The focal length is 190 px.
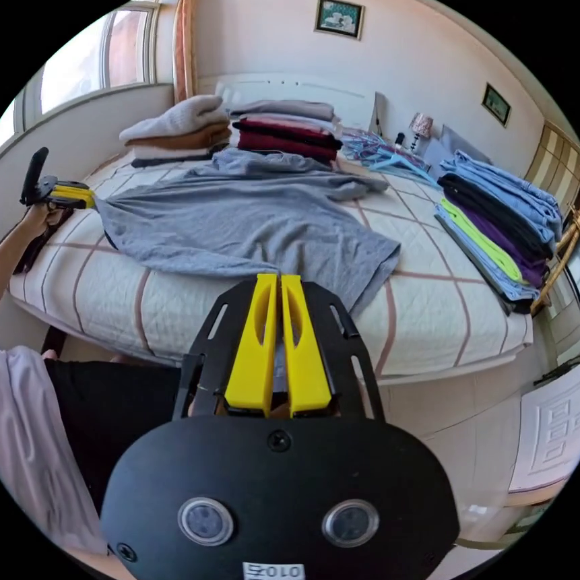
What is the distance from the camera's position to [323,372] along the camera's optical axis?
0.221 ft

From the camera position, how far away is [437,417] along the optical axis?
632 millimetres

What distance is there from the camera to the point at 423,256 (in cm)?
32.5

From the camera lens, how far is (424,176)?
68.6 centimetres

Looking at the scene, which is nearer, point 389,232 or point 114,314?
point 114,314

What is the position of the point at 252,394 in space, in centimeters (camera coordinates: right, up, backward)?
(-1.3, -3.6, -5.9)

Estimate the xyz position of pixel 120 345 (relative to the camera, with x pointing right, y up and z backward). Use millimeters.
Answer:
(-299, -95, -243)

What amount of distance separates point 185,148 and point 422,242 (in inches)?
28.99

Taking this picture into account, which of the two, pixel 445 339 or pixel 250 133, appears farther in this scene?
pixel 250 133

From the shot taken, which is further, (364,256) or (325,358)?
(364,256)

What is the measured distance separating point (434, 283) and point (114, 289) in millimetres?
537

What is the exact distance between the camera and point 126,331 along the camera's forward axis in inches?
8.91

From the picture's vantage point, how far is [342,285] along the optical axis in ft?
0.817

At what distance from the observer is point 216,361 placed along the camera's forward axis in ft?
0.223

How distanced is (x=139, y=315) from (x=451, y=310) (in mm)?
502

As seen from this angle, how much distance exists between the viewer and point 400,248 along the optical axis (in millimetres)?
327

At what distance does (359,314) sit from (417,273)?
0.504ft

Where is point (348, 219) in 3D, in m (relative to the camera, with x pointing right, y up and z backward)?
(0.113, 0.135, -0.344)

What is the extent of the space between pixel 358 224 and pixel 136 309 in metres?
0.400

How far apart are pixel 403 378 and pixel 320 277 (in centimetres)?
23.6

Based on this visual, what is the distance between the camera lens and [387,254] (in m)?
0.288

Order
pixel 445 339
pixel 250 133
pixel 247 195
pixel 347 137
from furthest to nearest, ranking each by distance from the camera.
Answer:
pixel 347 137 → pixel 250 133 → pixel 247 195 → pixel 445 339

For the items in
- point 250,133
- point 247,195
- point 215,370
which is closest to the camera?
point 215,370
